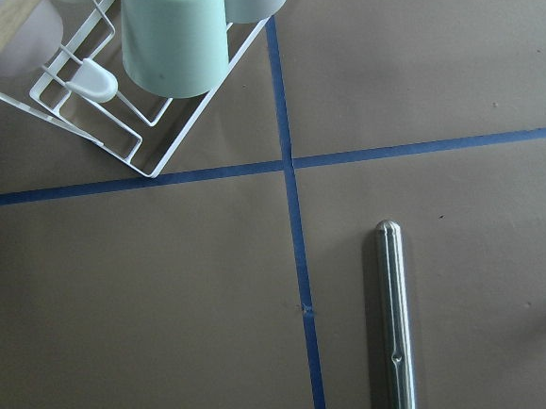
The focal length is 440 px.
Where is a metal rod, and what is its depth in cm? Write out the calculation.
Position in the image: (399, 351)
Edges: (384, 316), (409, 313)
Span in pixels = √((409 − 384)² + (316 − 313)²) = 25 px
Actual span ≈ 2.1 cm
Depth = focal length × actual span ÷ span in pixels = 440 × 2.1 ÷ 25 = 37.0 cm
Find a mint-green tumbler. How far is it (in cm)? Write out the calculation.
Position in the image: (174, 46)
Edges: (122, 27), (225, 27)
Span in pixels = 225 − 122 = 103 px
Actual span ≈ 6.5 cm
Depth = focal length × actual span ÷ span in pixels = 440 × 6.5 ÷ 103 = 27.8 cm
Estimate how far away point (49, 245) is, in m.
0.386
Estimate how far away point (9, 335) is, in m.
0.378
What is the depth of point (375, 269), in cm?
40.2
